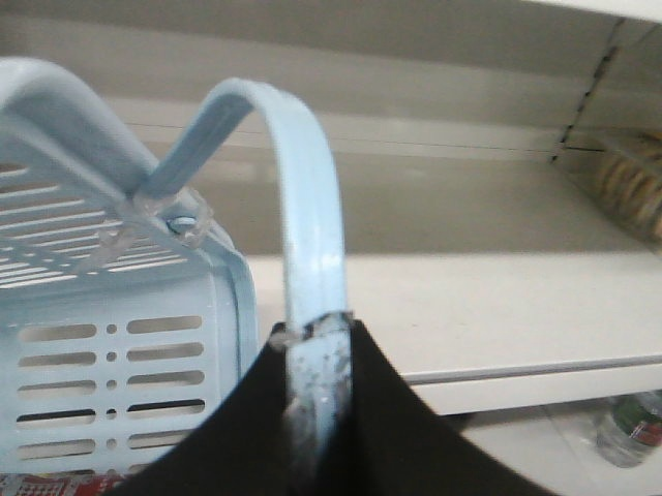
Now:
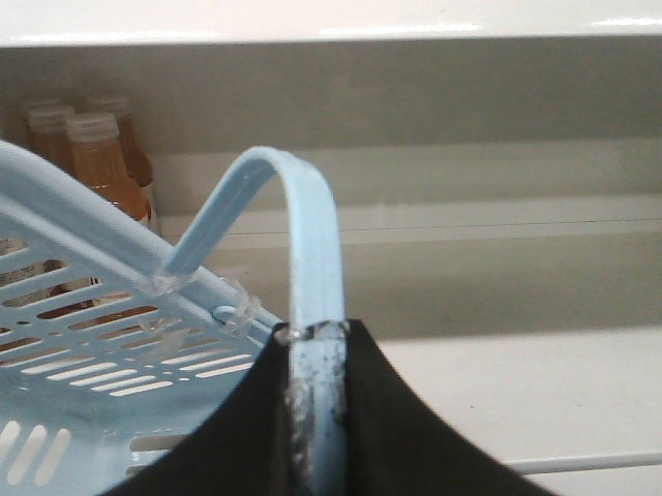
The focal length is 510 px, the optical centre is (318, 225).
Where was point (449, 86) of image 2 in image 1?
out of view
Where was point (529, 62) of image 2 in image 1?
out of view
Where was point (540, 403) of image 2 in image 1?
[380, 323]
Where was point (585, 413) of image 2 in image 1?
[417, 333]
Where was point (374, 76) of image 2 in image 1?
out of view
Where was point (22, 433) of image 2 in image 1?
out of view
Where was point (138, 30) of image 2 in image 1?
out of view
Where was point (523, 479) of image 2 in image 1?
on the gripper
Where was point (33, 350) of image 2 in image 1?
out of view
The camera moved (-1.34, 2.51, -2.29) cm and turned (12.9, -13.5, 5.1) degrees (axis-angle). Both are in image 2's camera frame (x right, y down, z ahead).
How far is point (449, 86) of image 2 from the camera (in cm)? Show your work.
In image 1: out of view, so can't triangulate
Depth by eye ~ 57.6 cm
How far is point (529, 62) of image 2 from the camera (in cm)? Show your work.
In image 1: out of view, so can't triangulate
Depth by eye ~ 57.2 cm
